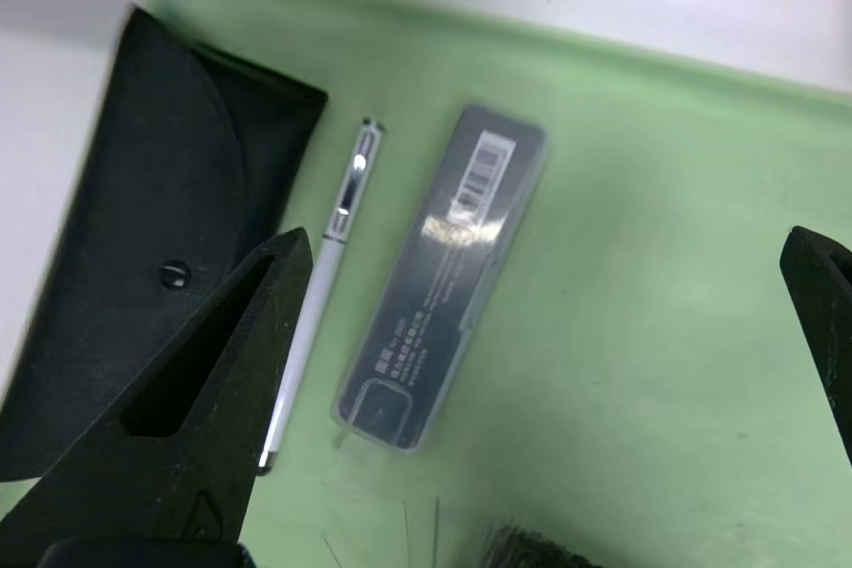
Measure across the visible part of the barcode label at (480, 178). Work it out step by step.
Physical size ~ 3.5 cm
Edges: (462, 224), (499, 136)
Size in the image = sqrt((499 - 462)**2 + (224 - 136)**2) = 95 px
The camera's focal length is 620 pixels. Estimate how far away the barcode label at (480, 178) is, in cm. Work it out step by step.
Distance from the camera = focal length * physical size / size in the image = 620 * 3.5 / 95 = 22.8 cm
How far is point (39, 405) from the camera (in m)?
0.208
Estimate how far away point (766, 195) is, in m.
0.227
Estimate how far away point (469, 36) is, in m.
0.244
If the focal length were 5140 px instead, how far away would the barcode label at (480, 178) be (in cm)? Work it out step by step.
Distance from the camera = focal length * physical size / size in the image = 5140 * 3.5 / 95 = 189.4 cm
